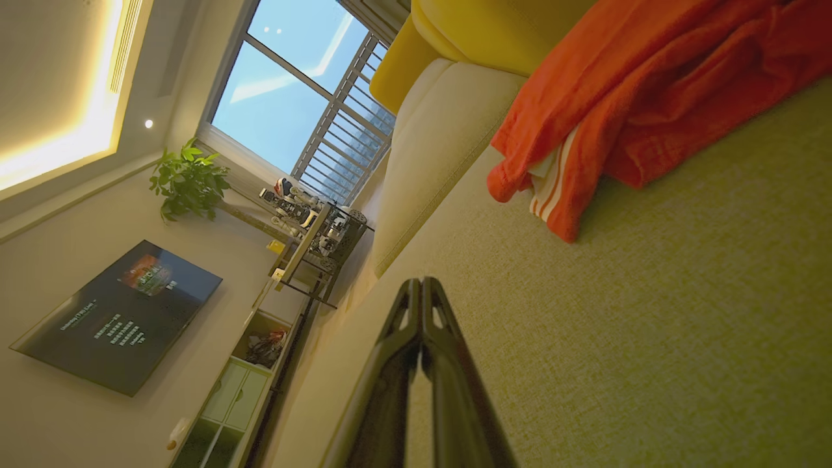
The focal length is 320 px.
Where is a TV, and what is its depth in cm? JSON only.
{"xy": [105, 337], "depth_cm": 213.5}
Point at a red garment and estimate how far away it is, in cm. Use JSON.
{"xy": [665, 70], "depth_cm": 15.1}
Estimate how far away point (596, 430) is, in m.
0.150
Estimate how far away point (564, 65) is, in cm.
21.7
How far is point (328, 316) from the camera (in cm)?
250.7
